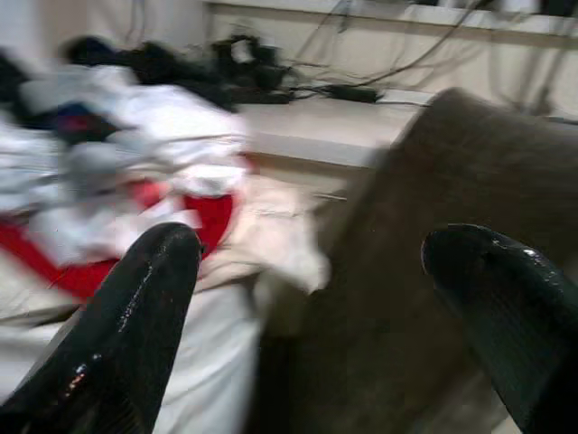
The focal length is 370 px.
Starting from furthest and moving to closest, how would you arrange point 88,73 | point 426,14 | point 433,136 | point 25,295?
point 426,14, point 433,136, point 88,73, point 25,295

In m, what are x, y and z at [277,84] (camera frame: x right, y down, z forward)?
(-0.022, -0.279, 0.803)

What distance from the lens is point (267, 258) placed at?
317 mm

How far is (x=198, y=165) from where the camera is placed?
1.020ft

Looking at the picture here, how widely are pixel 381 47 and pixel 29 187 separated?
2.811 ft

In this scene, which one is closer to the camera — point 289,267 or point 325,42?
point 289,267

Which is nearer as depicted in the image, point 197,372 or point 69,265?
point 69,265

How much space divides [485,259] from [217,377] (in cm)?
33.0

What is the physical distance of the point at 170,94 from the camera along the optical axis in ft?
1.100

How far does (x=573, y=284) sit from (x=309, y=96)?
0.826 meters

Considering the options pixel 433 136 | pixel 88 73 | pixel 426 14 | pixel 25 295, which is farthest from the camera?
pixel 426 14

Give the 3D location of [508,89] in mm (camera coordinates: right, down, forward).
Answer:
(533, -295, 884)

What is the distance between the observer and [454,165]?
34.5cm

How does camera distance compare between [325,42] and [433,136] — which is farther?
[325,42]

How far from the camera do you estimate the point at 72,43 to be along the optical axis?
36.2 centimetres

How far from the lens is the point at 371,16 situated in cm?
87.4

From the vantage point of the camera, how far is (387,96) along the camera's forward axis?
0.903 m

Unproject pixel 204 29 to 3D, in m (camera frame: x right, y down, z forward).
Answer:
(-0.202, -0.442, 0.887)

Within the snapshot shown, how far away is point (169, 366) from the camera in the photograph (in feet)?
0.261

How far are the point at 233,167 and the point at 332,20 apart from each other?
0.731 meters

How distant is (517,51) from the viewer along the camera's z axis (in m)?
0.852

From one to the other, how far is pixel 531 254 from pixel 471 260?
1.2cm

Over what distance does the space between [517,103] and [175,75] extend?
870 mm
